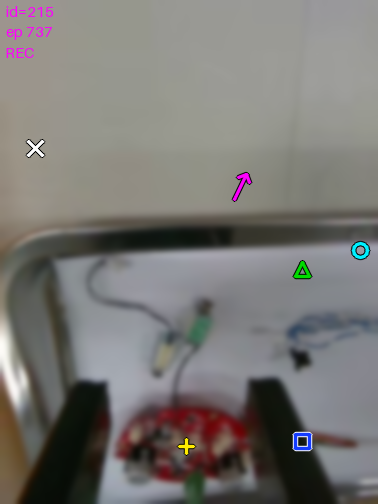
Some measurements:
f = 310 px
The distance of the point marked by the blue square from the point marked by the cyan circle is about 130 mm.
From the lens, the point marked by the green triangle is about 177 mm away.
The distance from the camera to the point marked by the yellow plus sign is 197 mm.
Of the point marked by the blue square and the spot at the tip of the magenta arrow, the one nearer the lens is the point marked by the blue square.
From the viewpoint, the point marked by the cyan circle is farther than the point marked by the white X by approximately 28 mm.
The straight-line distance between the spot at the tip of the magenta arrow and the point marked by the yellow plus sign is 172 mm.
